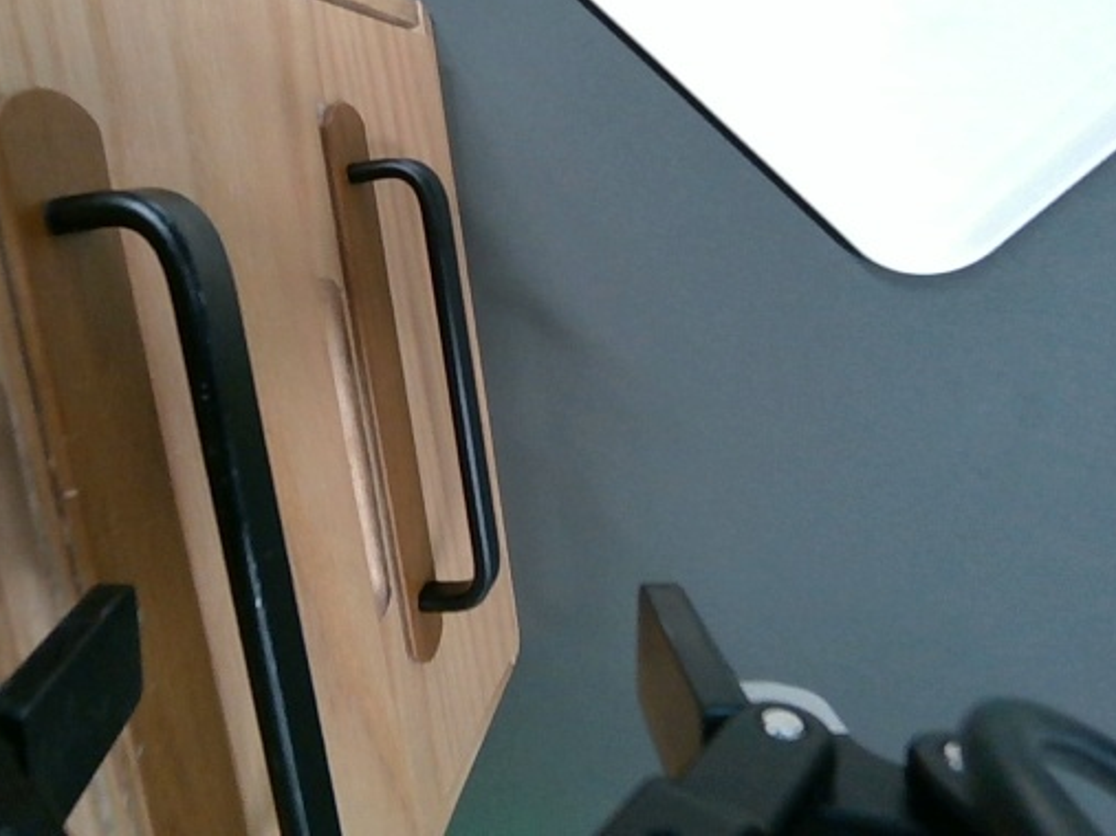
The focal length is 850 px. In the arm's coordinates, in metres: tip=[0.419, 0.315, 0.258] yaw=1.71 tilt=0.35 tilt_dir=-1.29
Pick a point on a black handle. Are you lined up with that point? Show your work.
Black handle: pixel (463, 595)
Going straight down, the gripper lands at: (608, 322)
Offset right in the picture ≈ -0.032 m
Offset up in the picture ≈ -0.079 m
Picture right, in the arm's axes = (cos(yaw), sin(yaw)) = (cos(1.71), sin(1.71)) = (-0.139, 0.990)
Picture up, in the arm's axes = (-sin(yaw), cos(yaw)) = (-0.990, -0.139)
Move = offset right * picture right + offset up * picture up = -0.032 * (-0.139, 0.990) + (-0.079) * (-0.990, -0.139) = (0.083, -0.021) m
New position = tip + move = (0.419, 0.315) + (0.083, -0.021) = (0.502, 0.294) m
Length of the move = sqrt(0.083^2 + (-0.021)^2) = 0.086 m
Lined up (within 0.02 m)? 0.086 >= 0.02, so no
